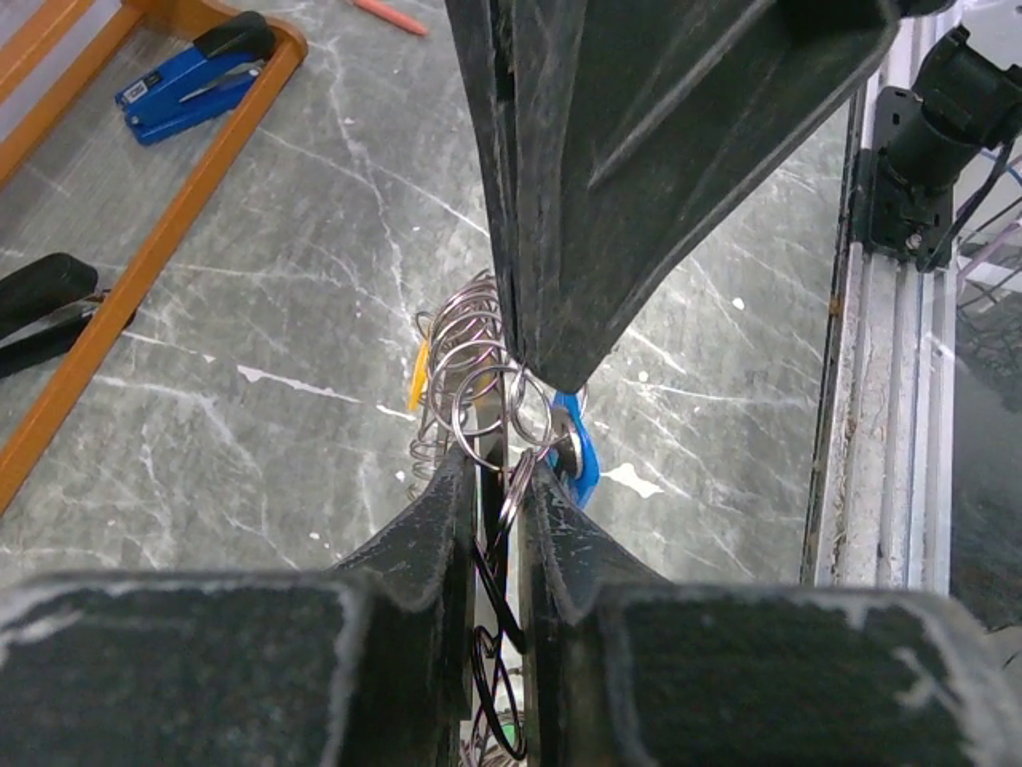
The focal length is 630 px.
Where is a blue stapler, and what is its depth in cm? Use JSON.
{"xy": [203, 80], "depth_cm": 54.6}
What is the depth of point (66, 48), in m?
0.569
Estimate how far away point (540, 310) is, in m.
0.102
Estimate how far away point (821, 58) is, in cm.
10.1
